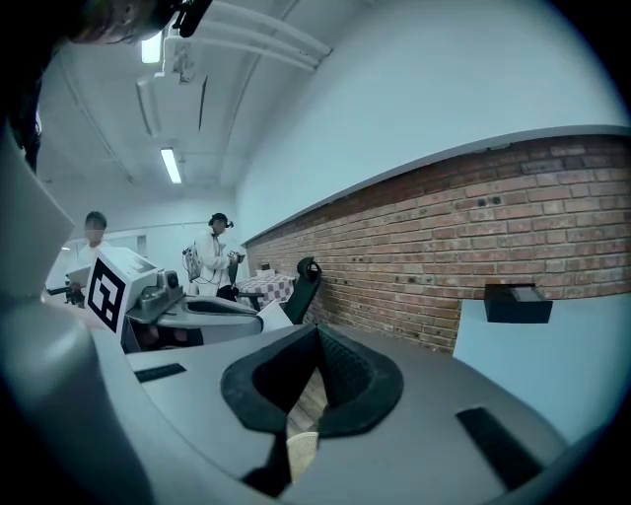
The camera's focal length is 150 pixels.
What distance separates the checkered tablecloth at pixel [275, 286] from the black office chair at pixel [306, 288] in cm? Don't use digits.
sixty-five centimetres

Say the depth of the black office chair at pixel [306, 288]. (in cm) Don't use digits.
one hundred eleven centimetres

